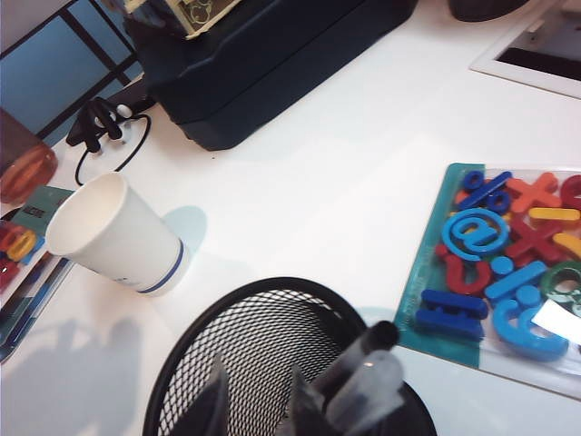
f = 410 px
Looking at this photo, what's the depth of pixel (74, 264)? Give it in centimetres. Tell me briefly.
Looking through the camera, pixel (74, 264) is about 42.5 cm away.
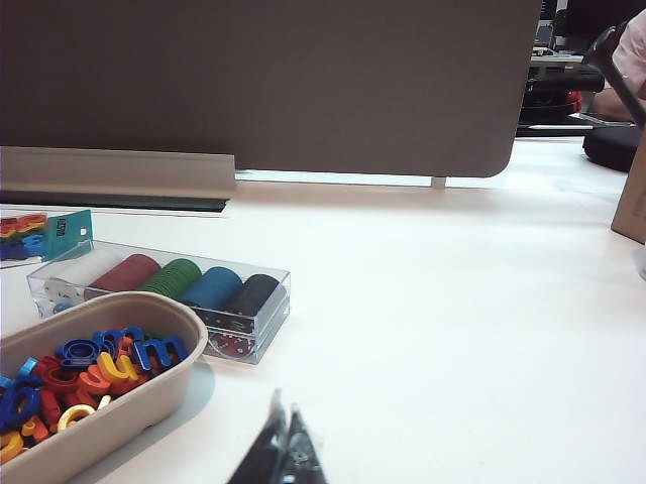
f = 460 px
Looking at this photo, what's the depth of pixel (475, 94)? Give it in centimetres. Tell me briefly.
Looking through the camera, pixel (475, 94) is about 66.6 cm away.
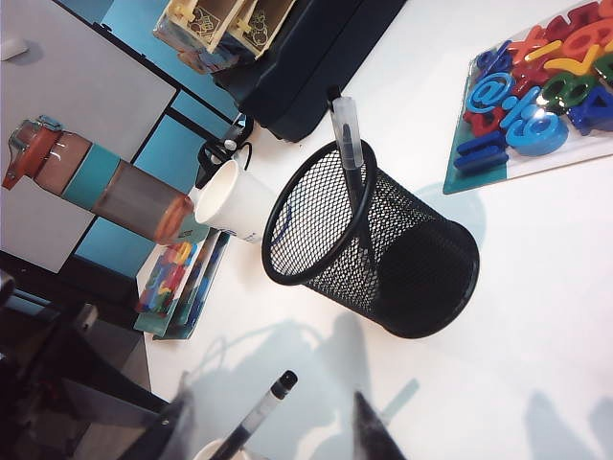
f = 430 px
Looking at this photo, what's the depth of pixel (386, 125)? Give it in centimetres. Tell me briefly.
Looking through the camera, pixel (386, 125) is about 41.3 cm away.
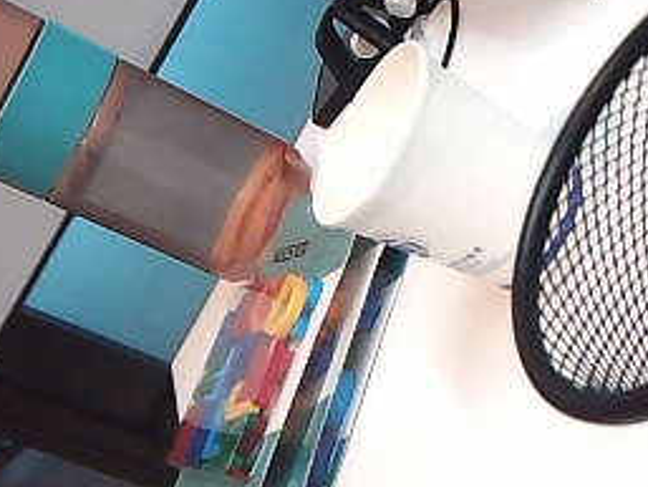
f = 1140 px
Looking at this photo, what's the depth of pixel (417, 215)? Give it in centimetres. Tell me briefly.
Looking through the camera, pixel (417, 215) is about 38.2 cm away.
